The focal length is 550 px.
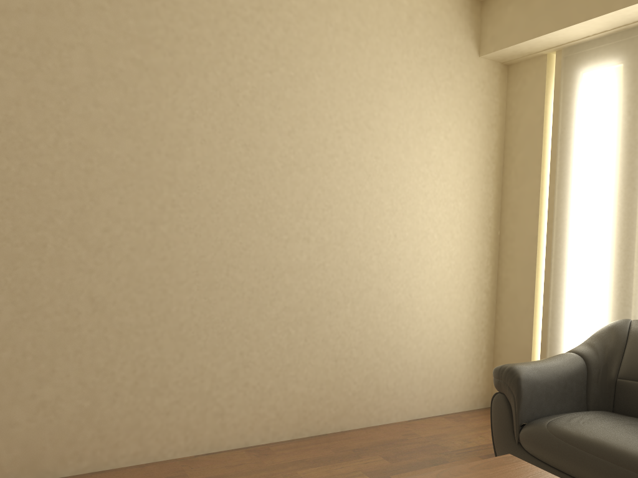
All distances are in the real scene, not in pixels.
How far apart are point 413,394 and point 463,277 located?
2.99 feet

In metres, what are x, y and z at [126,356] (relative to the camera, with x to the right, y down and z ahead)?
(-1.00, 0.62, 2.88)

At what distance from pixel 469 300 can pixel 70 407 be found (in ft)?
8.91

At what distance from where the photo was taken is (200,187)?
3.04m

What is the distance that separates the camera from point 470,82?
13.1 feet

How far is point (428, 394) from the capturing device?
12.8 feet

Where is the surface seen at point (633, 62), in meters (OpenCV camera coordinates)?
(1.88, -1.06, 3.31)

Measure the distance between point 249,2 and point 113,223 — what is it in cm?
146

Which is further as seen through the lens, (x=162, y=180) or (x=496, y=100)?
(x=496, y=100)

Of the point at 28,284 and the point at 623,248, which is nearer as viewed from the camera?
the point at 28,284

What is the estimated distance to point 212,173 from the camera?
121 inches

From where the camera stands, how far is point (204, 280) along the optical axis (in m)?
3.07

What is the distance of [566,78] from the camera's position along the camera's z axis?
3703mm

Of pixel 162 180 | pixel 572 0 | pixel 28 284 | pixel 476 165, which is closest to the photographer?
pixel 28 284

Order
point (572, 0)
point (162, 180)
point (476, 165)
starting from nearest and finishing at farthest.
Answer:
1. point (162, 180)
2. point (572, 0)
3. point (476, 165)

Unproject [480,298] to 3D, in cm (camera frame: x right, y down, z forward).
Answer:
(120, 44, 411)

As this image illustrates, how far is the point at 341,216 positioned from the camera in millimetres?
3496

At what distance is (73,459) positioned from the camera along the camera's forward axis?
277 cm

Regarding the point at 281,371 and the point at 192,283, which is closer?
the point at 192,283

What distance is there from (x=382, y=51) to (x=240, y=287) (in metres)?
1.78

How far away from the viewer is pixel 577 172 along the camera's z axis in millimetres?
3608

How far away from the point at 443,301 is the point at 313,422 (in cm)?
126

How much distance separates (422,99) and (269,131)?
1185 mm
